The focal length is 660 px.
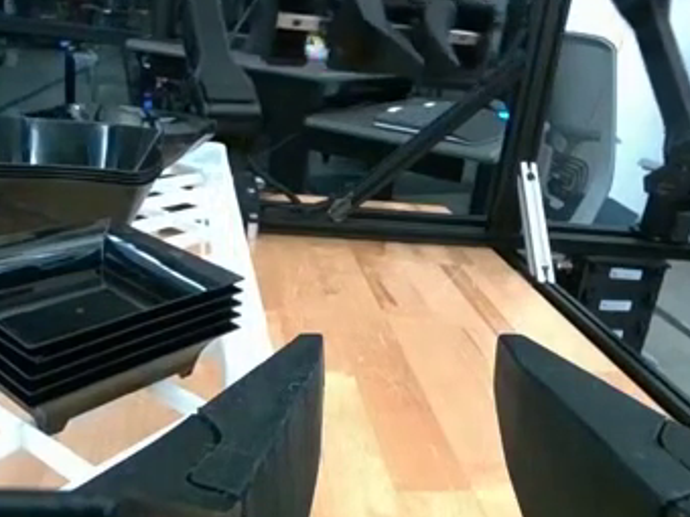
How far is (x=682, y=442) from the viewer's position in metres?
0.068

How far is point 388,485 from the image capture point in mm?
371

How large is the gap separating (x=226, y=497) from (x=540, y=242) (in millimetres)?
732

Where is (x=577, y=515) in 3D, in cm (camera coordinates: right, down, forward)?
(2.7, 3.0, 7.6)

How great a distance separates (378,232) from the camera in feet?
2.600

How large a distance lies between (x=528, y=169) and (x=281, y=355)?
0.752 m

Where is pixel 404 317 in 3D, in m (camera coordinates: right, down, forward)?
(0.054, 0.053, 0.593)

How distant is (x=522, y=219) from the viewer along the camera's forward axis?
81.1 cm

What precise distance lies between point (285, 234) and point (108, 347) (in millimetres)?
612

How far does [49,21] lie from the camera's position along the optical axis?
135.43 inches

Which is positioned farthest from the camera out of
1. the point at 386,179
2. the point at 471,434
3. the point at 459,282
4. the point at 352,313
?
the point at 386,179

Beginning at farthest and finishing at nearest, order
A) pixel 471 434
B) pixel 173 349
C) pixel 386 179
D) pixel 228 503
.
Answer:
1. pixel 386 179
2. pixel 471 434
3. pixel 173 349
4. pixel 228 503

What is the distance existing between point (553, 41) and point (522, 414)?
760 mm

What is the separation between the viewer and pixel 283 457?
72 mm

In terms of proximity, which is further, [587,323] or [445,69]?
[587,323]

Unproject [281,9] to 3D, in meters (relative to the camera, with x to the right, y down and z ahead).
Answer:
(-0.043, -0.169, 0.441)

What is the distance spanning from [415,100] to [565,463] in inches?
56.96

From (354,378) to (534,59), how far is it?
485 millimetres

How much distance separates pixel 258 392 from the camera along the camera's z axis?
0.081 metres

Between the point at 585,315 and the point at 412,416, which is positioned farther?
the point at 585,315

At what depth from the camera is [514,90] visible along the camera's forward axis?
31.40 inches

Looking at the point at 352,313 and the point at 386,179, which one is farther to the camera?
the point at 386,179

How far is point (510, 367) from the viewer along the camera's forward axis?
3.83 inches
